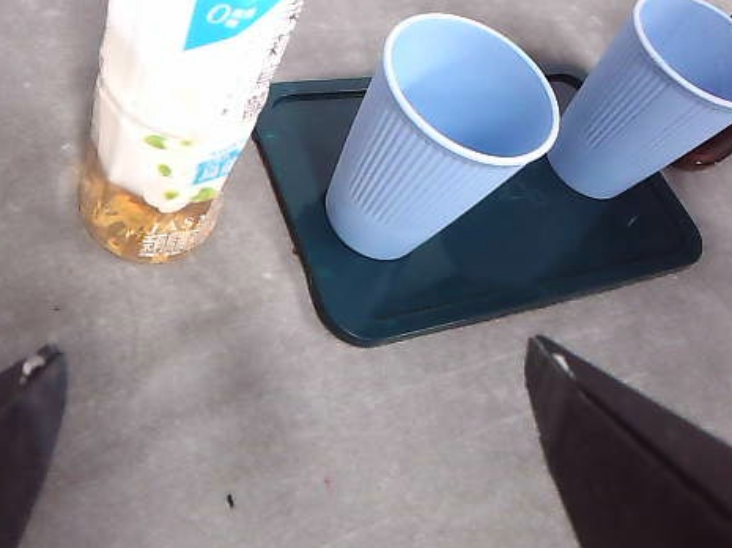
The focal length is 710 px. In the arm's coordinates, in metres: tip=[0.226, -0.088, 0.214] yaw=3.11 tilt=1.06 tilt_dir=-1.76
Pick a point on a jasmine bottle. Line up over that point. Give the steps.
Jasmine bottle: at (200, 48)
Spot straight below the gripper: below the picture
Error right in the picture ≈ -0.022 m
Error up in the picture ≈ 0.118 m
Picture right, in the arm's axes = (cos(yaw), sin(yaw)) = (cos(3.11), sin(3.11)) = (-1.000, 0.032)
Picture up, in the arm's axes = (-sin(yaw), cos(yaw)) = (-0.032, -1.000)
Move = error right × picture right + error up × picture up = -0.022 × (-1.000, 0.032) + 0.118 × (-0.032, -1.000) = (0.018, -0.119) m
New position = tip + move = (0.226, -0.088) + (0.018, -0.119) = (0.244, -0.207) m
Distance to move = √(0.018² + (-0.119)²) = 0.120 m
Already lined up (within 0.02 m)? 0.120 ≥ 0.02, so no
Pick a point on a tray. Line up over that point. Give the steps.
Tray: at (491, 268)
Spot straight below the gripper: below the picture
Error right in the picture ≈ 0.157 m
Error up in the picture ≈ 0.157 m
Picture right, in the arm's axes = (cos(yaw), sin(yaw)) = (cos(3.11), sin(3.11)) = (-1.000, 0.032)
Picture up, in the arm's axes = (-sin(yaw), cos(yaw)) = (-0.032, -1.000)
Move = error right × picture right + error up × picture up = 0.157 × (-1.000, 0.032) + 0.157 × (-0.032, -1.000) = (-0.162, -0.152) m
New position = tip + move = (0.226, -0.088) + (-0.162, -0.152) = (0.064, -0.240) m
Distance to move = √((-0.162)² + (-0.152)²) = 0.222 m
Already lined up (within 0.02 m)? 0.222 ≥ 0.02, so no
